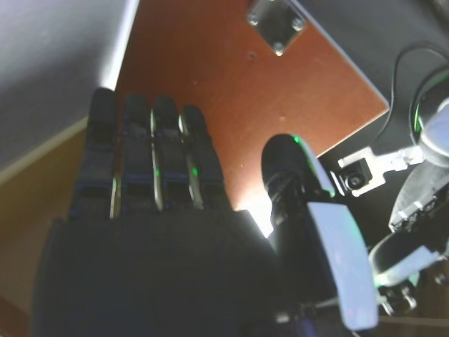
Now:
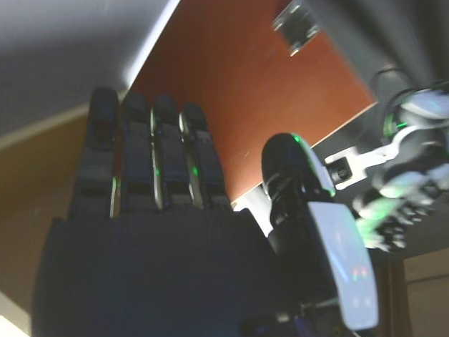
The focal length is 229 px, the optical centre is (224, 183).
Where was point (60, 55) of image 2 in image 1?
[20, 93]
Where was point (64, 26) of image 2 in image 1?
[12, 65]
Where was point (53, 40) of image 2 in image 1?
[5, 83]
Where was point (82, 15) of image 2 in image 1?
[29, 48]
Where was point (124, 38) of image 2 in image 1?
[91, 53]
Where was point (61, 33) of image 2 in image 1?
[11, 74]
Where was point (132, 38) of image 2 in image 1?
[102, 50]
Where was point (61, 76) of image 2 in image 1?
[31, 111]
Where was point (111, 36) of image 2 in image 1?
[74, 56]
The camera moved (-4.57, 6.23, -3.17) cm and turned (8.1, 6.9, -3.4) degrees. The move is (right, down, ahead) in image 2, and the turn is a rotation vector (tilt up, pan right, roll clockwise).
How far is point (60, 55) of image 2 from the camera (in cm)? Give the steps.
In image 1: (20, 93)
Lens distortion: too large to triangulate
Depth ≈ 22.3 cm
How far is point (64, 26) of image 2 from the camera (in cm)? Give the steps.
In image 1: (12, 65)
Lens distortion: too large to triangulate
Depth ≈ 20.3 cm
